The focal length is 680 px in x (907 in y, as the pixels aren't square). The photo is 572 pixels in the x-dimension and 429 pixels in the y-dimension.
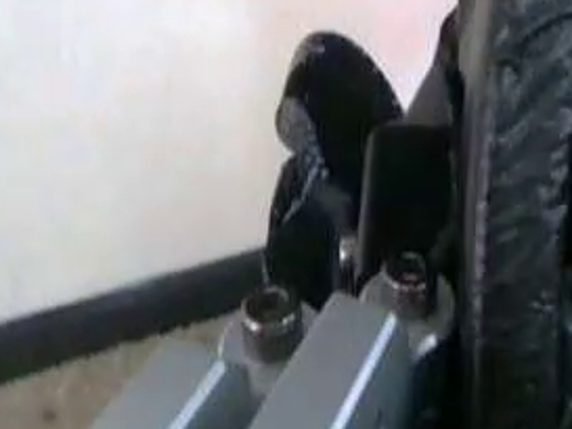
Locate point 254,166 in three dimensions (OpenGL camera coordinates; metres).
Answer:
(-0.021, 0.028, -0.516)

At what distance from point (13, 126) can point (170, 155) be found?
0.319 ft

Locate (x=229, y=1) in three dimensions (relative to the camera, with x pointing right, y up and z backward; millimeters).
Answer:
(-33, 98, -416)

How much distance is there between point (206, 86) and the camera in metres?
0.455

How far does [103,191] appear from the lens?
0.492 meters

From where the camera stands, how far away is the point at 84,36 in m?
0.409

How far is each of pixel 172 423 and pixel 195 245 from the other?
0.478m

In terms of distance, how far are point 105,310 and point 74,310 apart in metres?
0.023

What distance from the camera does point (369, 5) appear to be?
444mm

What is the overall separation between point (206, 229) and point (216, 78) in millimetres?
120

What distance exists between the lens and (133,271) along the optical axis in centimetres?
55.2

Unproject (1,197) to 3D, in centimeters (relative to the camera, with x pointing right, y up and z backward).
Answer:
(-17.7, 1.0, -47.1)

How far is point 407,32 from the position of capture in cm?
46.8

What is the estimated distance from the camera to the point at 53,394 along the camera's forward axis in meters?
0.576

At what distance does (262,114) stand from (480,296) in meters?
0.406

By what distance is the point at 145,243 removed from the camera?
0.538 m

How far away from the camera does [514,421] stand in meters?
0.087
